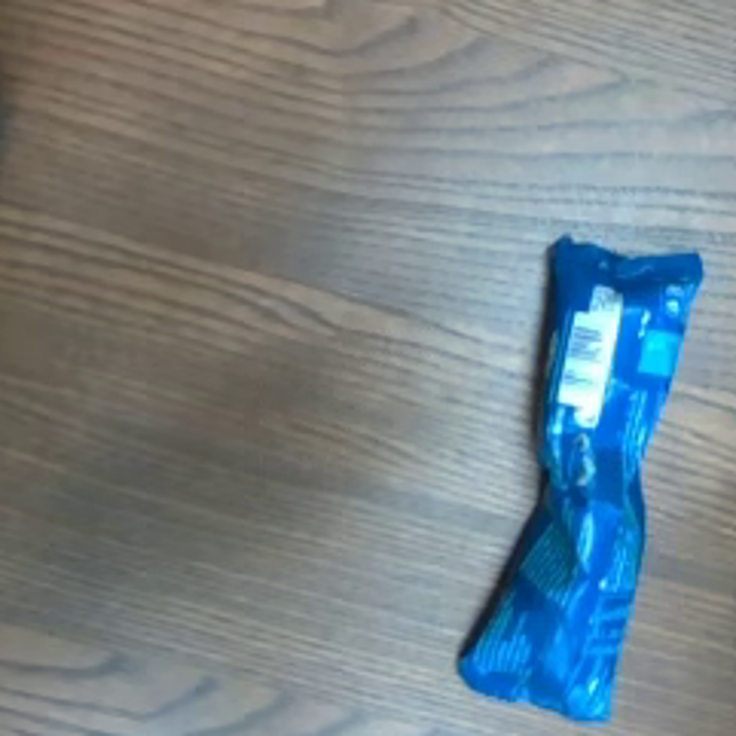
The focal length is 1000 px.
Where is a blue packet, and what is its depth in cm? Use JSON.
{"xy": [545, 645], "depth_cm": 38.2}
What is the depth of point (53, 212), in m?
0.403
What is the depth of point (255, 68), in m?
0.413
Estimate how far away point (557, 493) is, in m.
0.387
